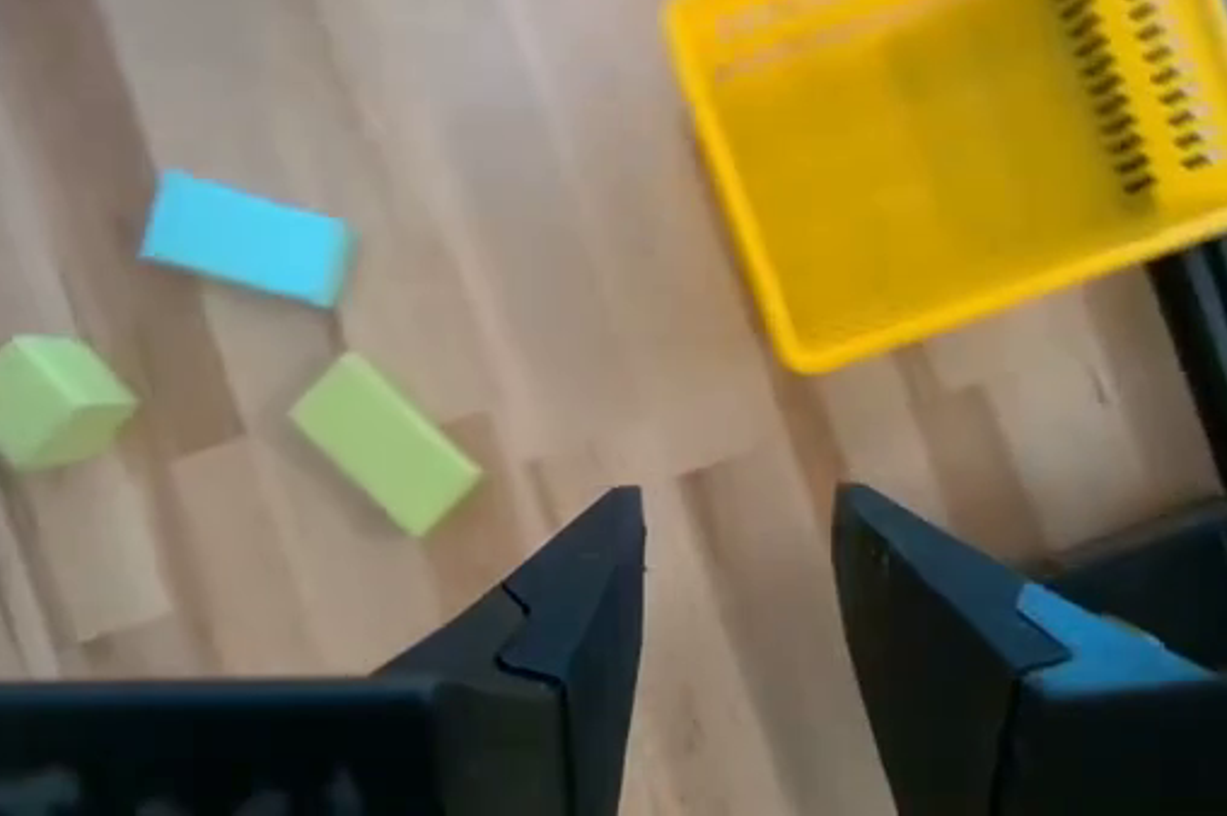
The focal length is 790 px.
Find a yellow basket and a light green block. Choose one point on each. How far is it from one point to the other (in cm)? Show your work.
Yellow basket: at (981, 119), depth ≈ 27.7 cm
Light green block: at (363, 426), depth ≈ 26.0 cm
Offset across the image ≈ 23.8 cm
Depth offset = 27.7 − 26.0 = 1.7 cm
Straight-line distance = √(offset across the image² + depth offset²) = √(23.8² + 1.7²) = 23.9 cm
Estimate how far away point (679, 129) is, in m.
0.277
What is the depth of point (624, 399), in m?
0.275
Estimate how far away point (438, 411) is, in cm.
27.4
